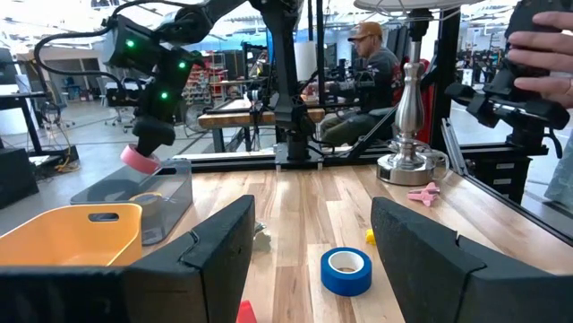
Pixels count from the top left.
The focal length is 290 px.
[request] Pushing the orange bin located at (78,234) from its right side in the image, would it travel toward the middle or the edge of the photo?
[reply] the edge
[request] From which side of the photo should a sideways-moving cover start so that the blue tape roll located at (345,263) stays visible longer than the pink roll located at (144,164), left or right?
[reply] left
